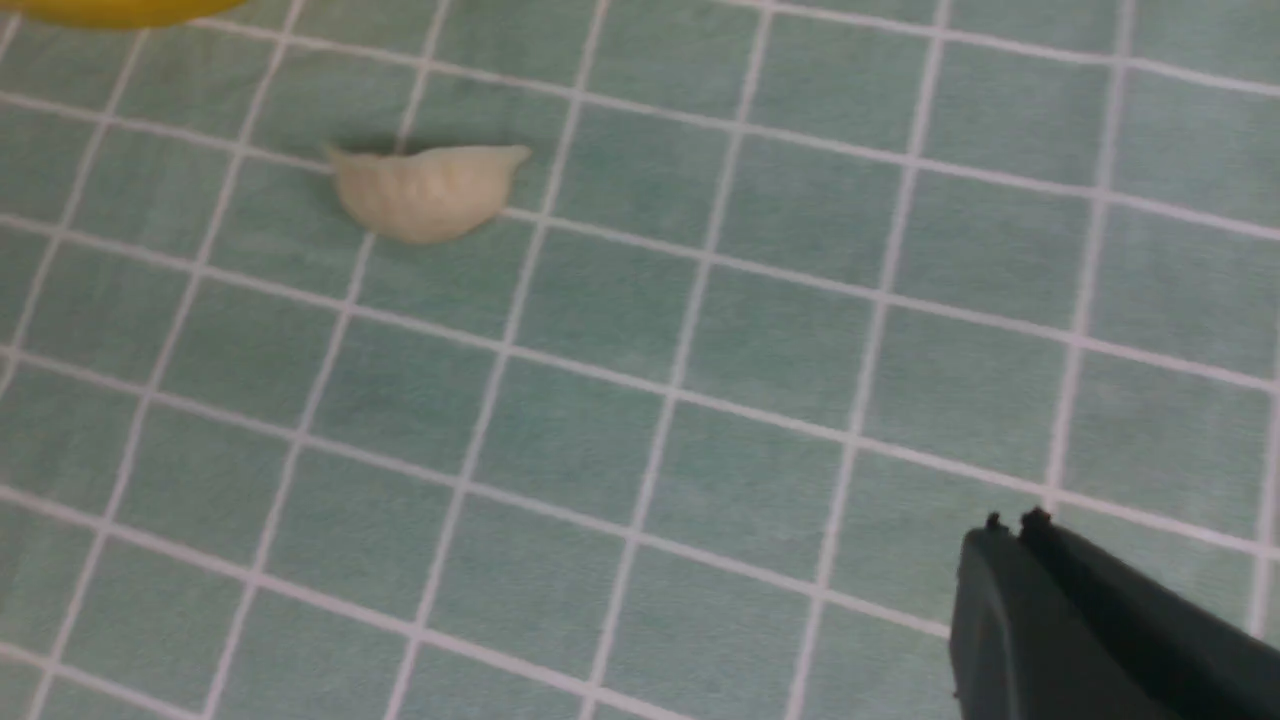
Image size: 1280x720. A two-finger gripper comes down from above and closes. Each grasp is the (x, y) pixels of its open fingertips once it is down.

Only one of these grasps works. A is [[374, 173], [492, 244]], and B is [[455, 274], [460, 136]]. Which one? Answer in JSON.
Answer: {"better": "B", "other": "finger_hits_object"}

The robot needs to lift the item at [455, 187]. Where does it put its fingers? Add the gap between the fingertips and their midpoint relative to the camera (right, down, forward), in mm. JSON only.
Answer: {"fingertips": [[431, 280], [433, 138]], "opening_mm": 42, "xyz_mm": [-63, -47, 251]}

